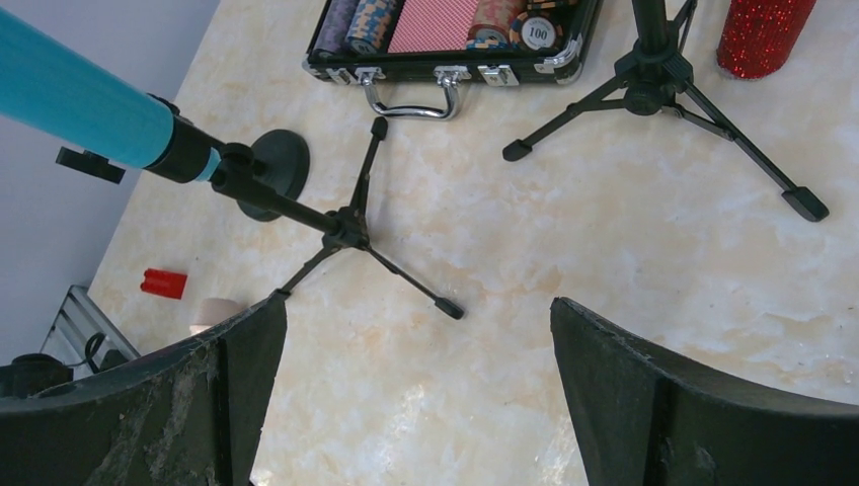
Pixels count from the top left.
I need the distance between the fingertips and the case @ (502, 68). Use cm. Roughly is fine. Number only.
25

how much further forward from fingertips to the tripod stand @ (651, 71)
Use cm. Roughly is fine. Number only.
15

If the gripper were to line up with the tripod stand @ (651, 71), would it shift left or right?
right

